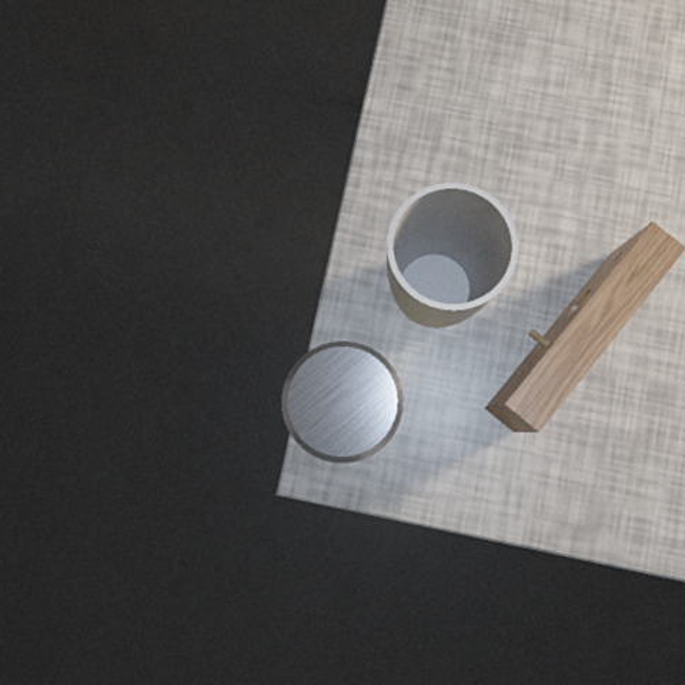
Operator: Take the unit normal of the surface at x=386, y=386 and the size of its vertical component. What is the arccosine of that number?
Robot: 1°
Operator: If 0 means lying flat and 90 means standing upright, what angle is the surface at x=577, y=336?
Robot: 0°
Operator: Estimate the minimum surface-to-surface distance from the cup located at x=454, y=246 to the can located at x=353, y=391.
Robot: 37 millimetres
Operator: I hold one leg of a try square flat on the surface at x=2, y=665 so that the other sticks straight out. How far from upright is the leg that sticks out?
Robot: 0°
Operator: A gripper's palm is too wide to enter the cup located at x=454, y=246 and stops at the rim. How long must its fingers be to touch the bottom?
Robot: 121 millimetres
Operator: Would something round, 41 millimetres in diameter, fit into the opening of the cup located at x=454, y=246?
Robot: Yes
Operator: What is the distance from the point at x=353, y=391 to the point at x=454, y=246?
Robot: 159 millimetres
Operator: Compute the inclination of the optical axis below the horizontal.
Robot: 82°
